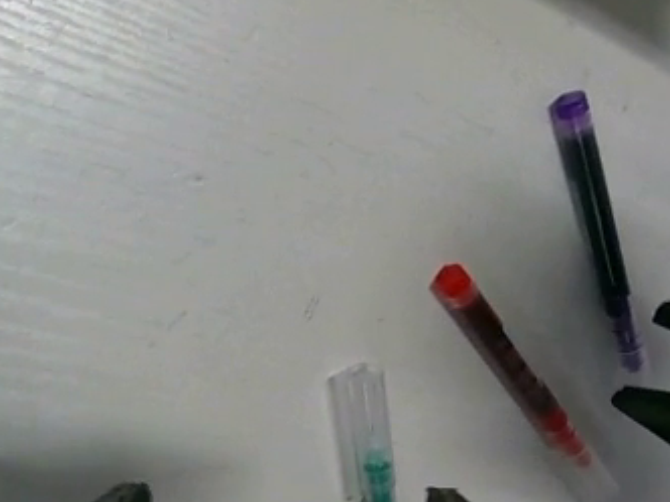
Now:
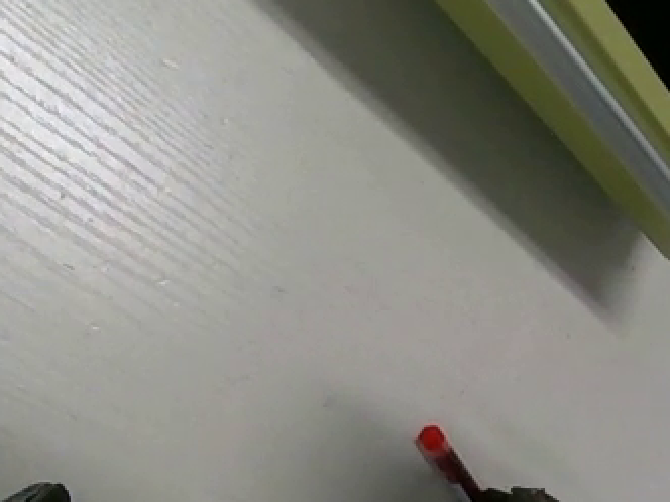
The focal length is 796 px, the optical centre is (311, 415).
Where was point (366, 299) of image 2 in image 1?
[329, 142]
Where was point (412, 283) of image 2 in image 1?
[392, 98]
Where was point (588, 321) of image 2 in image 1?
[647, 79]
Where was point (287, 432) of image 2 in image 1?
[262, 355]
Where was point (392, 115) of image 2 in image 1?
out of view
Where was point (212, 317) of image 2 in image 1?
[109, 238]
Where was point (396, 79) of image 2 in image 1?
out of view
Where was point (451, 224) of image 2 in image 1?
out of view
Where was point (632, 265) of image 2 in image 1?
out of view
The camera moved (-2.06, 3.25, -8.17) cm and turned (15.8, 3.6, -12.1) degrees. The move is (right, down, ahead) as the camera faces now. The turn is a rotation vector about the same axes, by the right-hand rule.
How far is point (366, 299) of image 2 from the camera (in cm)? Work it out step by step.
Match in image 1: (329, 142)
Lens distortion: small
Corrected for the turn = (329, 142) rotated by (-15.8, -3.6, 12.1) degrees = (311, 374)
Disparity in y = 374 − 299 = 75 px
Pixels from centre = 374 − 415 = -41 px
Depth = (focal length × move down − pixels from centre × move ahead) / disparity = (796 × 3.25 − (-41) × (-8.17)) / 75 = (2587 − 334.97) / 75 = 2252.03 / 75 = 30.0 cm
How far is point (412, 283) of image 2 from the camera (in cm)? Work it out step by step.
Match in image 1: (392, 98)
Lens distortion: small
Corrected for the turn = (392, 98) rotated by (-15.8, -3.6, 12.1) degrees = (376, 349)
Disparity in y = 349 − 283 = 66 px
Pixels from centre = 349 − 415 = -66 px
Depth = (focal length × move down − pixels from centre × move ahead) / disparity = (796 × 3.25 − (-66) × (-8.17)) / 66 = (2587 − 539.22) / 66 = 2047.78 / 66 = 31.0 cm
